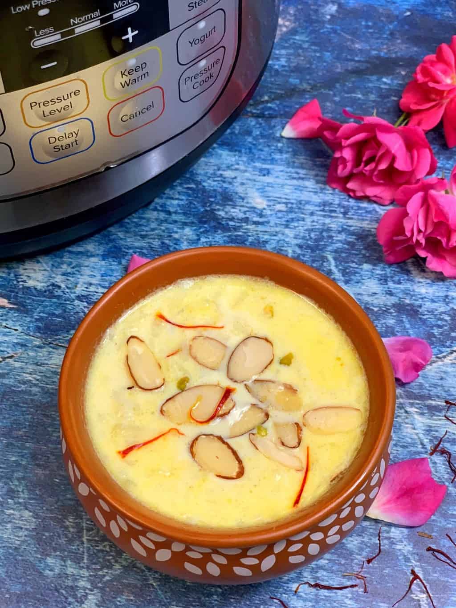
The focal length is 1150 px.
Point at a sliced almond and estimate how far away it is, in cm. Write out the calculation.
Location: (196, 404)
Edges: (160, 411), (230, 397)
Apparent span = √((230 − 160)² + (411 − 397)²) = 71 px
Actual span ≈ 2.3 cm
Distance from the camera = focal length × actual span / apparent span = 1150 × 2.3 / 71 = 37.3 cm
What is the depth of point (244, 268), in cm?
39.2
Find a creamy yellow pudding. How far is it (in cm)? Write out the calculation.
Location: (226, 401)
Edges: (85, 399), (367, 404)
Apparent span = √((367 − 85)² + (404 − 399)²) = 282 px
Actual span ≈ 9.0 cm
Distance from the camera = focal length × actual span / apparent span = 1150 × 9.0 / 282 = 36.7 cm
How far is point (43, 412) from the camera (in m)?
0.406
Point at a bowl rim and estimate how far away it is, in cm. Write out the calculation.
Location: (211, 532)
Edges: (58, 404), (389, 433)
Apparent span = √((389 − 58)² + (433 − 404)²) = 332 px
Actual span ≈ 9.7 cm
Distance from the camera = focal length × actual span / apparent span = 1150 × 9.7 / 332 = 33.6 cm
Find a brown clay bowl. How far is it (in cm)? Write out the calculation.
Location: (226, 543)
Edges: (224, 582), (229, 246)
Apparent span = √((229 − 224)² + (582 − 246)²) = 336 px
Actual span ≈ 10.0 cm
Distance from the camera = focal length × actual span / apparent span = 1150 × 10.0 / 336 = 34.2 cm
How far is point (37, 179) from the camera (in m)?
0.395
